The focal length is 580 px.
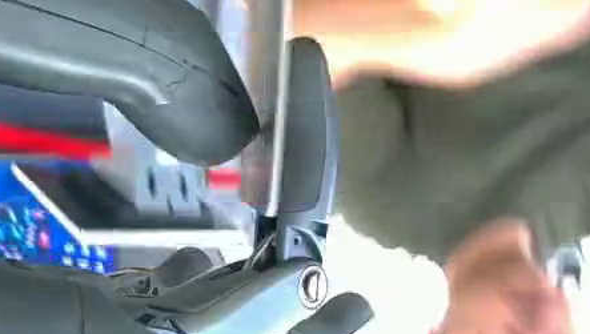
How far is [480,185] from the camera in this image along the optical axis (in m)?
0.761

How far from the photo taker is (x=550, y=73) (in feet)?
2.428

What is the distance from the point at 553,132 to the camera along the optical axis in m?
0.761

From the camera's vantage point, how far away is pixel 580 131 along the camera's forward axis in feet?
2.528

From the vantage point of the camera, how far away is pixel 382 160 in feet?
2.345

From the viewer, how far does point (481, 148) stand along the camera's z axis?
746mm

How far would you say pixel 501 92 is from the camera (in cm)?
74.1

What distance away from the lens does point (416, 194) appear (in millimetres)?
740

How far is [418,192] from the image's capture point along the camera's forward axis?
2.428 feet
